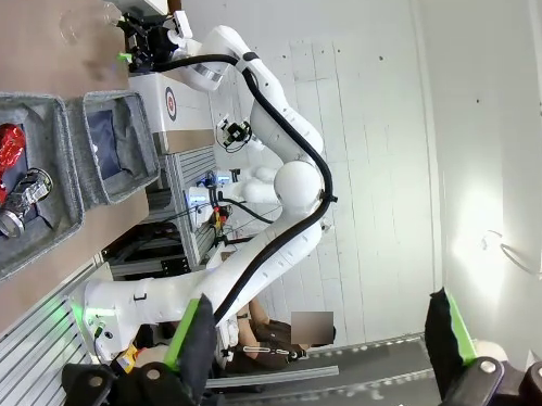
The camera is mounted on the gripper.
So how far away from us is the spot at pixel <4, 220> in this picture?
1.5 feet
Distance of the spot at pixel <110, 362> from the lens?
3.1 feet
what's the gap in depth from the spot at pixel <529, 304> to the spot at pixel <433, 93>
3.8 feet
The spot at pixel <429, 167> further away than the spot at pixel <52, 333>? True or false?
true
Checking: how far is the spot at pixel <353, 42> from my camera right now?
11.2 feet
The spot at pixel <110, 362> to the spot at pixel <433, 93>, how far?
11.1 feet
I'm wondering how far the spot at pixel <4, 220> is from the spot at pixel <353, 42>.
11.5 feet
